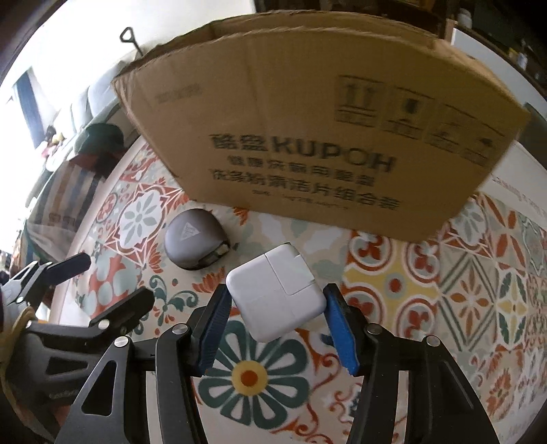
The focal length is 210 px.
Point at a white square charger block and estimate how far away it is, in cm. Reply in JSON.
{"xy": [276, 293], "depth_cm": 10.2}
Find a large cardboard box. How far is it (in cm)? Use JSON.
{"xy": [342, 119], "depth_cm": 7.9}
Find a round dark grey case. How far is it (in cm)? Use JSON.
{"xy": [196, 239], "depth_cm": 15.5}
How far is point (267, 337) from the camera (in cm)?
9.5
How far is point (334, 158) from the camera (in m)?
0.10
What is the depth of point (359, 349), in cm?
6.3
